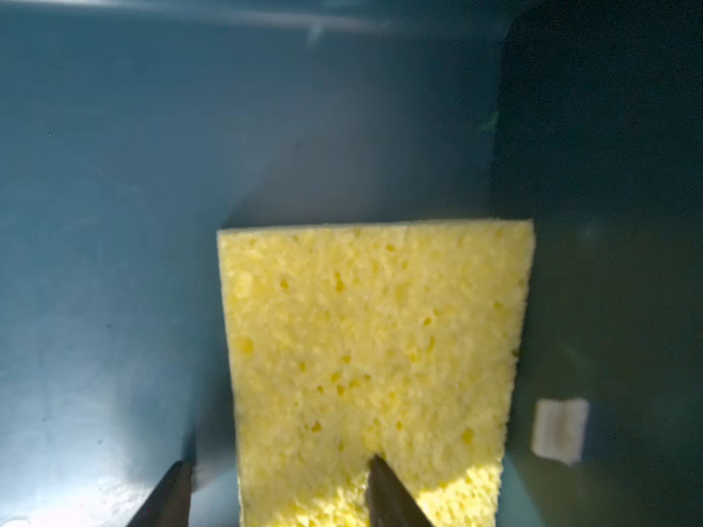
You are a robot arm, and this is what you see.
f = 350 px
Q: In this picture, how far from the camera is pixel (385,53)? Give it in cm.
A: Roughly 9.4 centimeters.
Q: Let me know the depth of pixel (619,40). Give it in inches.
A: Roughly 3.1 inches.
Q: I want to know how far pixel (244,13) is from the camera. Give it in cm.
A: Roughly 8.0 centimeters.
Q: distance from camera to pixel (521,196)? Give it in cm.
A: Roughly 9.8 centimeters.
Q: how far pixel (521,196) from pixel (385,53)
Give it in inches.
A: Roughly 1.9 inches.
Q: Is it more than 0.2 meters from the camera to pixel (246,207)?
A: Nope.
